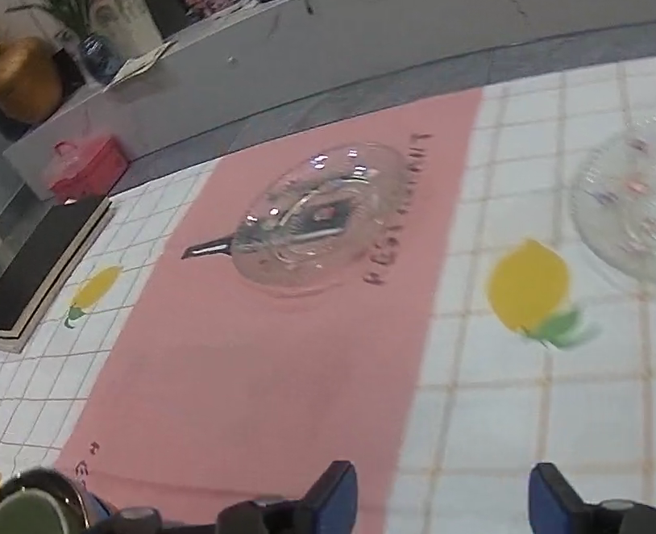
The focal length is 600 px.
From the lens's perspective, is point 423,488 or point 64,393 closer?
point 423,488

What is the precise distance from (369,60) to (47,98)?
136.2 centimetres

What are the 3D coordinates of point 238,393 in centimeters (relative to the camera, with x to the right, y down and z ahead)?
(-5.8, 7.8, 37.5)

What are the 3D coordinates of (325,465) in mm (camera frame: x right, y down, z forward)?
(-3, 103, 305)

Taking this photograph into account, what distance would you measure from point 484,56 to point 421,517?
54.39 inches

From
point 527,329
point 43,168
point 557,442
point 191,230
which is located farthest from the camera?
point 43,168

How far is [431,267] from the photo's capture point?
0.369 m

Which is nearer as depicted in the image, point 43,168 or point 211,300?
point 211,300

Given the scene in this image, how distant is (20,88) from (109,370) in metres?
2.045

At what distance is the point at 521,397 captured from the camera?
0.275m

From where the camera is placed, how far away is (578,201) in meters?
0.346

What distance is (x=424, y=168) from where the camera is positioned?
0.448 metres

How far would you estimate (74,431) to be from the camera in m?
0.443

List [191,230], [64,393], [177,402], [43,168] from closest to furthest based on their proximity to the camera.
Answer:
1. [177,402]
2. [64,393]
3. [191,230]
4. [43,168]

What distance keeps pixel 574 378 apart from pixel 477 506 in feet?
0.256

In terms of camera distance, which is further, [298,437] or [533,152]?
[533,152]

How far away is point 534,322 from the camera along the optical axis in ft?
0.993

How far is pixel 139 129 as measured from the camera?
6.537 feet

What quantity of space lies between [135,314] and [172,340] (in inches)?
2.95

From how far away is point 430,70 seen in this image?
1.498m

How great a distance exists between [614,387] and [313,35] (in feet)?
4.884

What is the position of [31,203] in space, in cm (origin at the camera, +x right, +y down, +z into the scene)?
(-137.7, -31.5, 253.6)

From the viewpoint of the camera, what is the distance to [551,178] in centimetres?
37.4
